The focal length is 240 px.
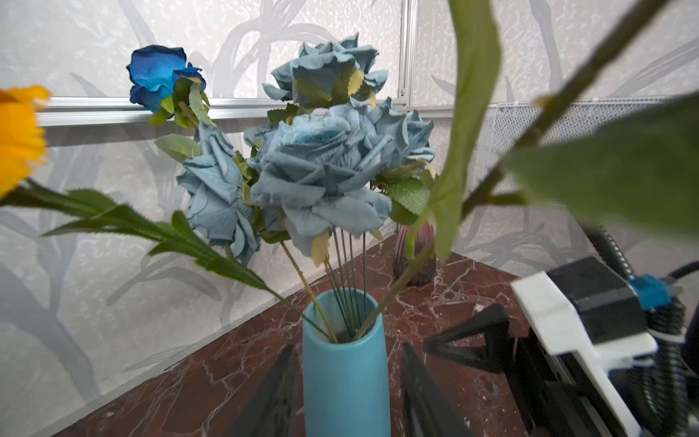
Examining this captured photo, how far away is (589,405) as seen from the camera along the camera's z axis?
150mm

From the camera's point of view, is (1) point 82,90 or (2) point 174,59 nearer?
(2) point 174,59

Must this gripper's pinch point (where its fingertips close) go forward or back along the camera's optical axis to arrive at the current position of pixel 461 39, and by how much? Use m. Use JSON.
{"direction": "back", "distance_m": 0.023}

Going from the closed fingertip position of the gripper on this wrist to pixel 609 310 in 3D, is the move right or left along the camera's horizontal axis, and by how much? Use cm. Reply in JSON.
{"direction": "right", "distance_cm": 12.8}

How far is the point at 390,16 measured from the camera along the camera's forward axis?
654 millimetres

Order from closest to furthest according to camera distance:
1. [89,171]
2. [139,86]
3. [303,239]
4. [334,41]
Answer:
[303,239]
[139,86]
[89,171]
[334,41]

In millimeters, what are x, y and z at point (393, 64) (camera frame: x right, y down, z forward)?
(129, -411, 704)

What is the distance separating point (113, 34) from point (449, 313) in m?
0.692

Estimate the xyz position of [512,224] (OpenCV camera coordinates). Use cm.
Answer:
(43.4, 1.6, 64.9)

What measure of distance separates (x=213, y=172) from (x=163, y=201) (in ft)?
1.008

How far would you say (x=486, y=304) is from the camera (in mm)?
529

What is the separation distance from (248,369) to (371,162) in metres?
0.421

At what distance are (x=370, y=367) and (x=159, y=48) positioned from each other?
332mm

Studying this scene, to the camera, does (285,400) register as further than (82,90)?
No

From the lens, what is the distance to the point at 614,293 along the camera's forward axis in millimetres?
118

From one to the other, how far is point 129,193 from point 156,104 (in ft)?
0.661

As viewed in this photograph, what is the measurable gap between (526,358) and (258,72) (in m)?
0.549

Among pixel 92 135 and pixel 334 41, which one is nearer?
pixel 92 135

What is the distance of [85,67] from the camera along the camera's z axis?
312 millimetres

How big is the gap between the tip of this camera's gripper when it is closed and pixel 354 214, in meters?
0.064

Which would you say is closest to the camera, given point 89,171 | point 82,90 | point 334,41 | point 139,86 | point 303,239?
point 303,239

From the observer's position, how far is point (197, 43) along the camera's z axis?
1.270 feet

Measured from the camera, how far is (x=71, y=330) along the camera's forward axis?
359 mm

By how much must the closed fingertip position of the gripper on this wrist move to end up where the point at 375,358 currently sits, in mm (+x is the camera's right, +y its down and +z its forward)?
(23, 58, 108)

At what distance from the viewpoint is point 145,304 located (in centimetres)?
41.8

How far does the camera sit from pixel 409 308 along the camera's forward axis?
0.527 m

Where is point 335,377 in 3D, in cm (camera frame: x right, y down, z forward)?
(-1.0, 11.8, 19.3)
